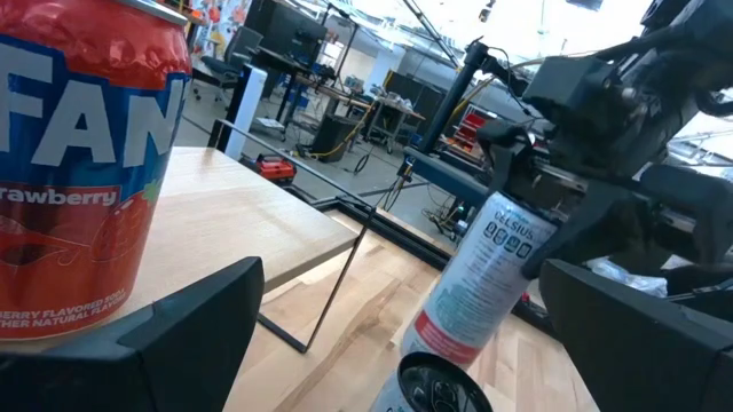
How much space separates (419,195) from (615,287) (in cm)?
413.2

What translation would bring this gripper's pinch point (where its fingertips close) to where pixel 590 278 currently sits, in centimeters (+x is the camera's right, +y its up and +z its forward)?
(4.3, 0.2, -2.0)

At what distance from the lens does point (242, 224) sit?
0.912 ft

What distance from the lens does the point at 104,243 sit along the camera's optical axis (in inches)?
5.10

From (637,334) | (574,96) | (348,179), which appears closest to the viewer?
(637,334)

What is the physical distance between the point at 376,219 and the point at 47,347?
2.449 ft

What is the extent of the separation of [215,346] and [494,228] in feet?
0.690

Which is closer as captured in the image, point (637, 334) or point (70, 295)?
point (637, 334)

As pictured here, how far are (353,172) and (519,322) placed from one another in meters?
3.242

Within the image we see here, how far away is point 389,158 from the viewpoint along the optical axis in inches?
201.86

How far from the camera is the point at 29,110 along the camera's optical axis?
0.329 ft

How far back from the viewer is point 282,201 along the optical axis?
1.144 feet

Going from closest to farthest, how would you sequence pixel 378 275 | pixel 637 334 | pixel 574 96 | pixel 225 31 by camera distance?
1. pixel 637 334
2. pixel 574 96
3. pixel 378 275
4. pixel 225 31

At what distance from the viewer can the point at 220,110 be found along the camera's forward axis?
158.99 inches

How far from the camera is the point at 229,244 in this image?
0.809ft

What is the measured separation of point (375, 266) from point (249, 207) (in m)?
0.391

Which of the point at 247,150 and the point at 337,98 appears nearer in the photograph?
the point at 247,150

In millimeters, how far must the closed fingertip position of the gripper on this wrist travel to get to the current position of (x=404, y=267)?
620

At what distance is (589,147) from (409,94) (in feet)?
15.640

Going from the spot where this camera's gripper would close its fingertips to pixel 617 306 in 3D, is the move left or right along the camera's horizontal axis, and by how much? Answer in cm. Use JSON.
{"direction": "right", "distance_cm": 4.3}

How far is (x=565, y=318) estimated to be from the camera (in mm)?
96

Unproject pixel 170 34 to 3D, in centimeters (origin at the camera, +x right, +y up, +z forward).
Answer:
(-6.5, 5.7, 12.1)

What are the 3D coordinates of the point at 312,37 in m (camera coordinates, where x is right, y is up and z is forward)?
(-0.586, 1.760, 3.768)

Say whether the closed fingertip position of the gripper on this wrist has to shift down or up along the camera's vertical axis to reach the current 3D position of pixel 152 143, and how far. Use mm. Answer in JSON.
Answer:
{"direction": "up", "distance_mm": 42}

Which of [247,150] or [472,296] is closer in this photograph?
[472,296]

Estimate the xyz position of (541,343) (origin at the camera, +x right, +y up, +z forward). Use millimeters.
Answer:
(311, -244, 669)

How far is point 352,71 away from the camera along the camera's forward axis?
4870mm
